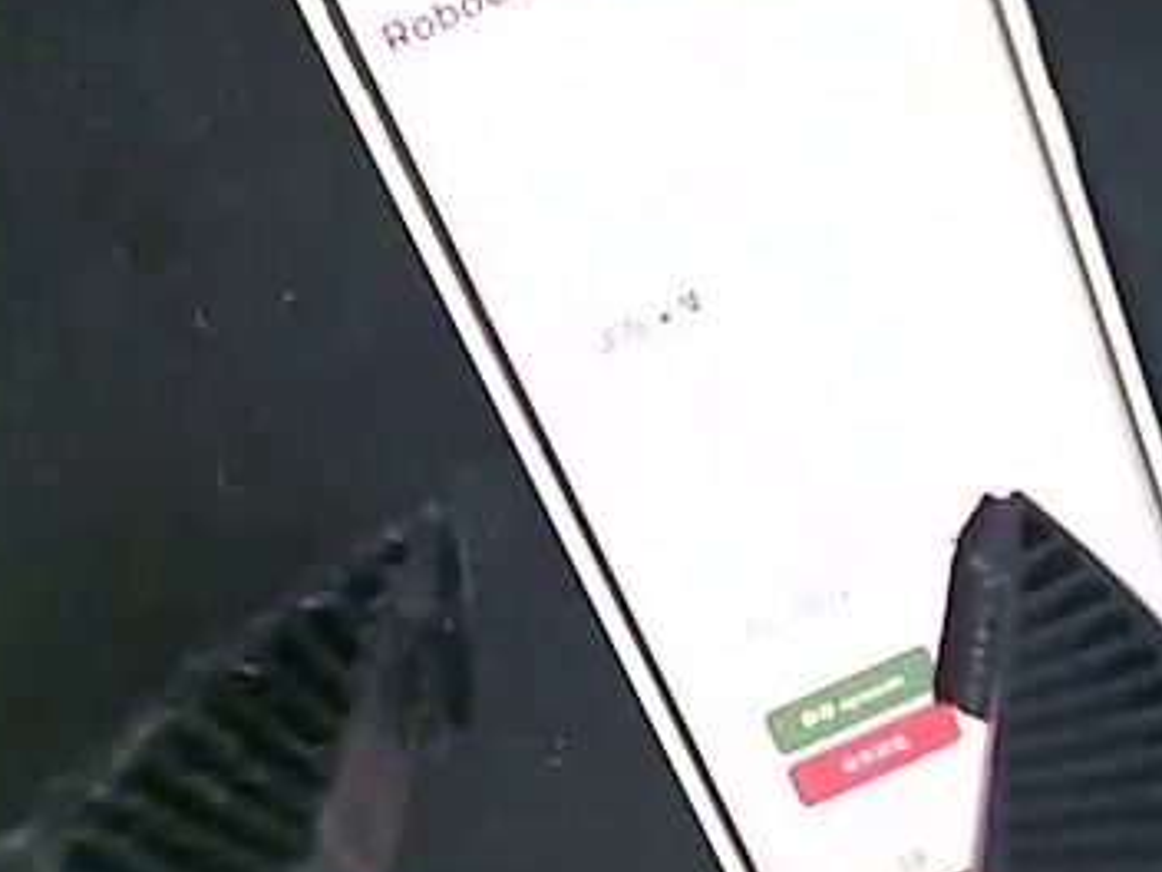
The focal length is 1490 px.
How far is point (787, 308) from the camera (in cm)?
18.7
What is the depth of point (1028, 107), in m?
0.183
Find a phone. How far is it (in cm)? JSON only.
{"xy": [754, 318], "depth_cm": 18.7}
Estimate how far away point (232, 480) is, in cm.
18.8
